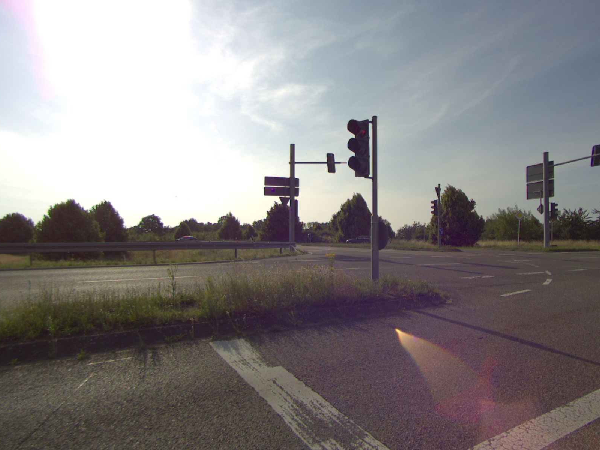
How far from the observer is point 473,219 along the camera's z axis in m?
45.1

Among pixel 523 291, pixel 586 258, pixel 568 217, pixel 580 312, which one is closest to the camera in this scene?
pixel 580 312

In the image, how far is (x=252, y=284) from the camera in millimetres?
6291

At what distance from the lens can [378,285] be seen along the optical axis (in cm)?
751

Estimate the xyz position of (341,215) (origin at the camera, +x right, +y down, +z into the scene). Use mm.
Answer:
(6445, -1363, 56277)

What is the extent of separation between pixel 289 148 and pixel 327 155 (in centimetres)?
310

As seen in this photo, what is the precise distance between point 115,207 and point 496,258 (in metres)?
54.4

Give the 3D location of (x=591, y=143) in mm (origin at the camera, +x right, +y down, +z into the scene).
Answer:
(20425, -5486, 25314)

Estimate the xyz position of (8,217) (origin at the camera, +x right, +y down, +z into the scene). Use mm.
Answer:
(-55241, -1318, 71567)

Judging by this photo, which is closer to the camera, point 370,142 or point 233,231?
point 370,142

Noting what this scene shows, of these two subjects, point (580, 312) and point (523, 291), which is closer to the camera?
point (580, 312)

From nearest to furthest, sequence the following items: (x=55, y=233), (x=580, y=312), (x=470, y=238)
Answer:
(x=580, y=312)
(x=55, y=233)
(x=470, y=238)

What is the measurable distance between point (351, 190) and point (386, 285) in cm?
5070

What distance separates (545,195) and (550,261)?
14.7 meters

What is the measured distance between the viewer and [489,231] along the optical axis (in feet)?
207

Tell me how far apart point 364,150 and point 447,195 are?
42.3 meters

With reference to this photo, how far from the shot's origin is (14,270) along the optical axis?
1070 cm

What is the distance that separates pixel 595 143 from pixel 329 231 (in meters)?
42.6

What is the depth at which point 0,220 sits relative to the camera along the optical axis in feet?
233

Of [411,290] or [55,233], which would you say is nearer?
[411,290]

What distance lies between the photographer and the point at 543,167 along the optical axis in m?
28.2

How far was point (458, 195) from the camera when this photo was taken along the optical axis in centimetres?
4587

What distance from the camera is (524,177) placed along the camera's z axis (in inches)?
1183
